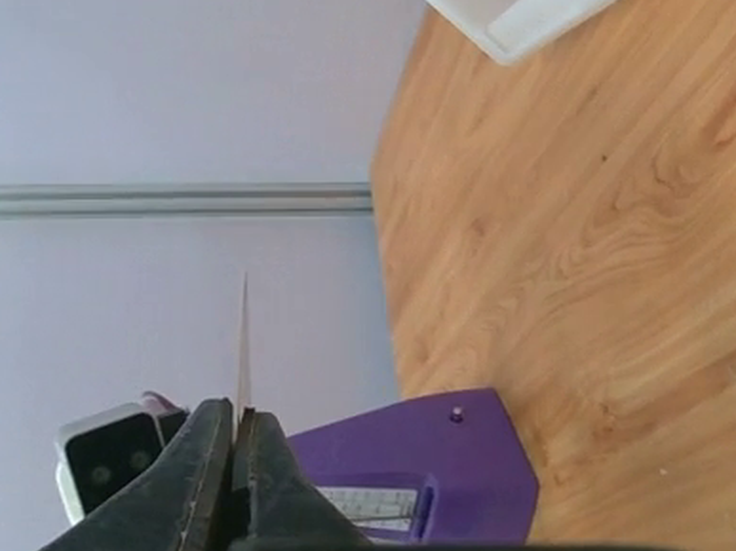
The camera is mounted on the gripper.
### which of point (164, 33) and point (352, 209) does the camera see from farther away
point (352, 209)

### How far away does point (657, 25) sit from the point where this was shot? Answer in cm. Round it.
41 cm

### Need depth of point (71, 546) from the camera. Answer in cm. Round it.
8 cm

### Camera-to-point (59, 409) range? Answer in cm. Round it.
85 cm

### Estimate depth: point (560, 76). Answer in cm. Round it.
51 cm

### how far away is point (569, 401) from the camera in this shot
Answer in cm. Round it.
50 cm

### Taking depth into account, what's the distance between point (59, 409) and point (164, 33)? Answer in cm. Round it.
41 cm

